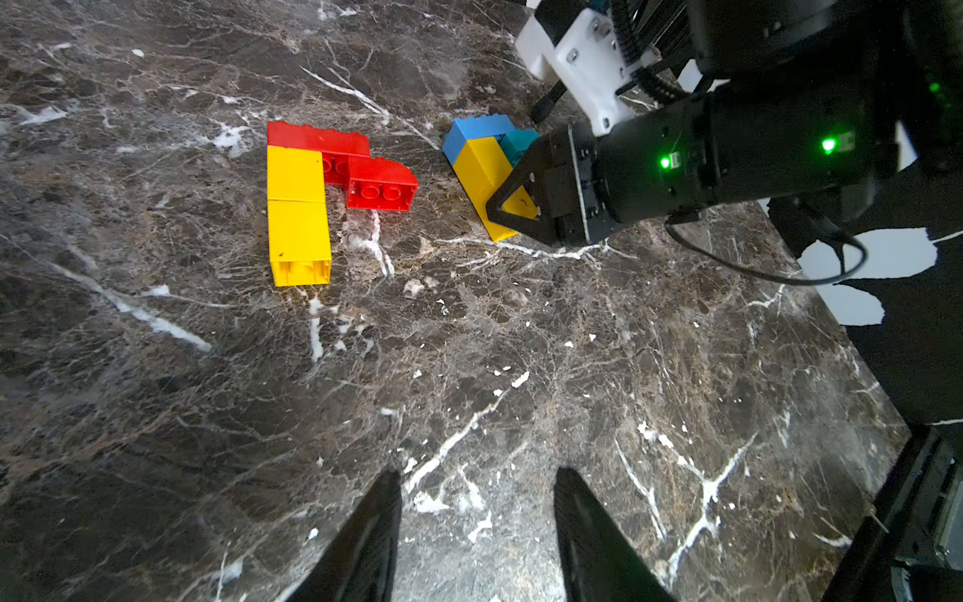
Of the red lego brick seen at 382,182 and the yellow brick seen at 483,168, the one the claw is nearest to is the red lego brick.
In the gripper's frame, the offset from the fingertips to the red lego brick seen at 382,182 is 6.3 cm to the left, 4.5 cm up and 18.0 cm forward.
